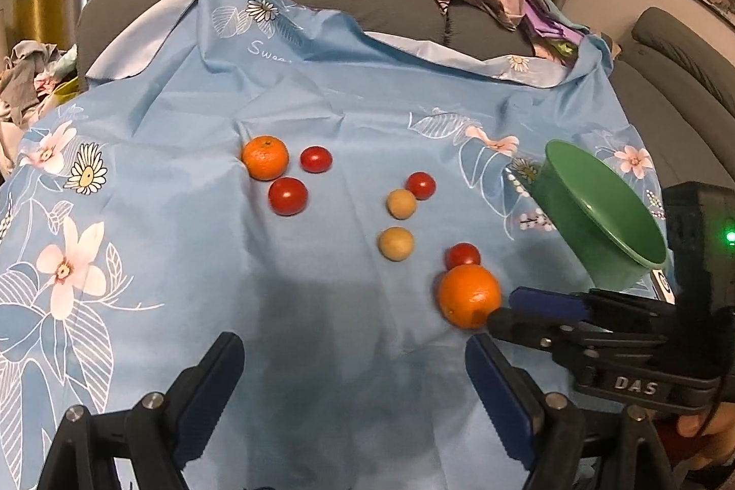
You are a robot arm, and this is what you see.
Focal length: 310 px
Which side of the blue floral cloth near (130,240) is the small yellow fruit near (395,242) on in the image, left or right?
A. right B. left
A
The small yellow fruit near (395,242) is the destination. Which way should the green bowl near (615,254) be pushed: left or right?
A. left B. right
A
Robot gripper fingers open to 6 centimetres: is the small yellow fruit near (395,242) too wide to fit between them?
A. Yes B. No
B
